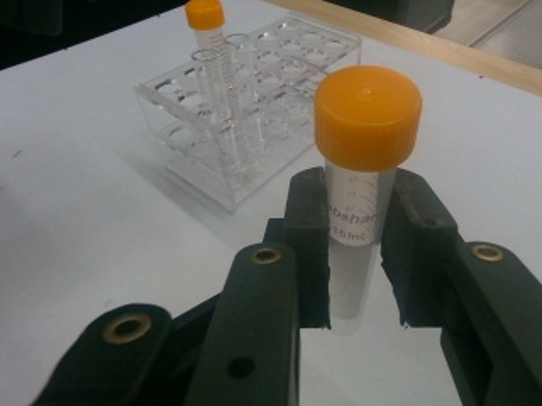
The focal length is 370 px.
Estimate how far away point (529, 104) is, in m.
0.361
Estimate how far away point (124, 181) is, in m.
0.284
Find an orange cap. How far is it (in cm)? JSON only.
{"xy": [366, 100], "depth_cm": 6.3}
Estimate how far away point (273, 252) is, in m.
0.073
